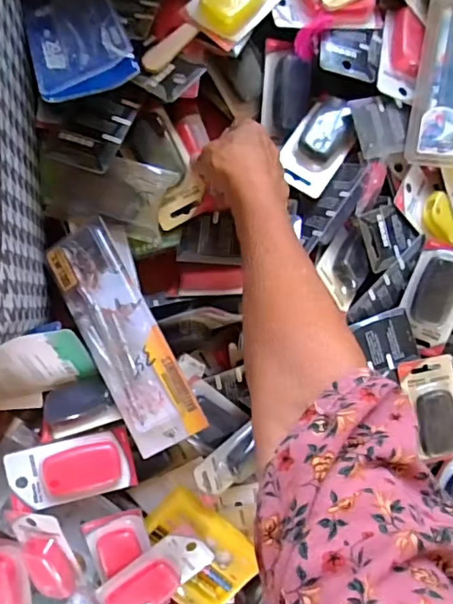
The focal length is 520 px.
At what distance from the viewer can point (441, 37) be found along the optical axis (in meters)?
0.505

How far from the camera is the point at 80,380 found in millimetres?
494

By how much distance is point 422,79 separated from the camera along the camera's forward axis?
513mm

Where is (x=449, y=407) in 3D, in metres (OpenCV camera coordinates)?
(0.219, 0.104, 0.508)

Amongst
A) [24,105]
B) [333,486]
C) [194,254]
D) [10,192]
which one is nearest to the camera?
[333,486]

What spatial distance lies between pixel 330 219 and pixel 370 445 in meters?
0.276

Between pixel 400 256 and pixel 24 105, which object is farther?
pixel 400 256

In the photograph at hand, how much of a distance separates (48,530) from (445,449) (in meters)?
0.388

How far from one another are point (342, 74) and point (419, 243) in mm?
177

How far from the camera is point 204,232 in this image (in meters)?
0.496

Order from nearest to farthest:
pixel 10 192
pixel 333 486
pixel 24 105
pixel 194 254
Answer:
pixel 333 486, pixel 10 192, pixel 24 105, pixel 194 254

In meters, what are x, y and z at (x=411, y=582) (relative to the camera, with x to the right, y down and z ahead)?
(0.071, 0.108, 0.193)

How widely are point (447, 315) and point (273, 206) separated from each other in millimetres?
246

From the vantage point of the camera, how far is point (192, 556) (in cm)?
47.7

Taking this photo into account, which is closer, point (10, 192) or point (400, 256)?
point (10, 192)

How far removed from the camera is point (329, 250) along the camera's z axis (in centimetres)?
50.5

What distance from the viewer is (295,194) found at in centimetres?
51.9

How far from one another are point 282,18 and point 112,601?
55.4 cm

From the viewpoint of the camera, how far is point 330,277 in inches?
19.52

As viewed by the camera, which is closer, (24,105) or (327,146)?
(24,105)

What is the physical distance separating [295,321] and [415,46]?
14.09 inches

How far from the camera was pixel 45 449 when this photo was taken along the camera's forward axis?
1.549 feet

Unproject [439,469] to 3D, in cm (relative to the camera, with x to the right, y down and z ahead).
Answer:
(23.5, 18.5, 56.3)
